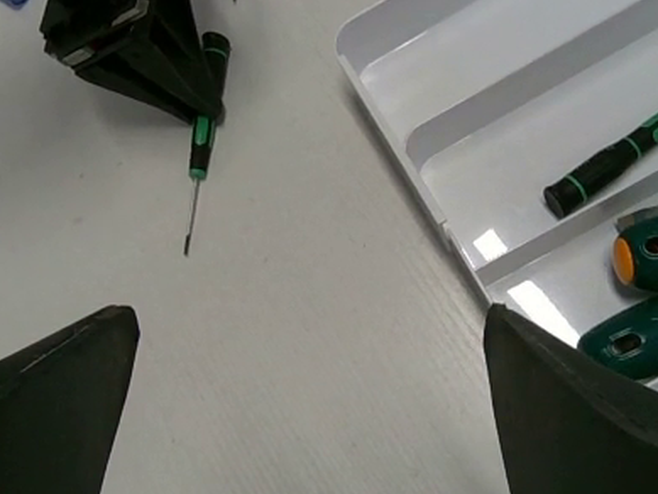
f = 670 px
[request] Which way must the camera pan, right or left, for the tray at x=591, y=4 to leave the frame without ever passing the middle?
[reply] left
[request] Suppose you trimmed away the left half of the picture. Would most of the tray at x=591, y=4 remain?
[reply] yes
